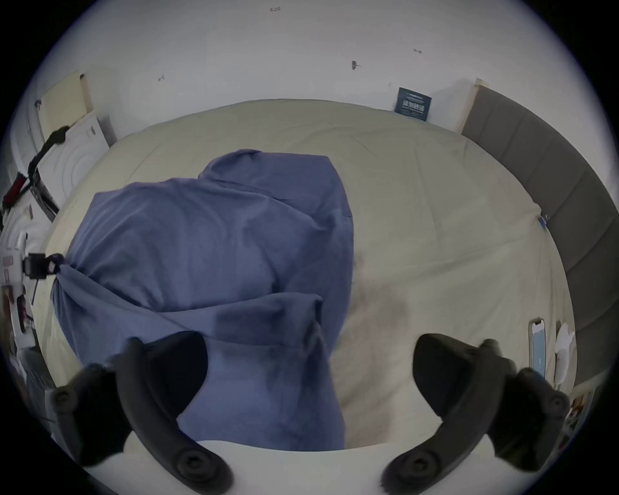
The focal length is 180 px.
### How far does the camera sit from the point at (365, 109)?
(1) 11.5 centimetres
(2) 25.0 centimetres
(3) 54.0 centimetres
3

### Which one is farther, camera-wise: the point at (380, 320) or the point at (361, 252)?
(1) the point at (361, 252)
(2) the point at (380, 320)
1

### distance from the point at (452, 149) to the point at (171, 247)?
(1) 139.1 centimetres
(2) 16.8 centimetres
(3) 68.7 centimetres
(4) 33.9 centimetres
3

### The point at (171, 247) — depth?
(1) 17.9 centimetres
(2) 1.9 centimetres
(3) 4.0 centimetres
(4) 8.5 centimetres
1

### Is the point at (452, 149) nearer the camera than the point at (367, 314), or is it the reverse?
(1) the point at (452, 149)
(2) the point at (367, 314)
2

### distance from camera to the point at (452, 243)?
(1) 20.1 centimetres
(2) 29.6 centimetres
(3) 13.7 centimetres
1

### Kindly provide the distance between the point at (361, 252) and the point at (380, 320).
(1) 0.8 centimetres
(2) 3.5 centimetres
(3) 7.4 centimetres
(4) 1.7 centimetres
3

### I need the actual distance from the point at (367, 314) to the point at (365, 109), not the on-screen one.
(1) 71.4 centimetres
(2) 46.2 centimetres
1

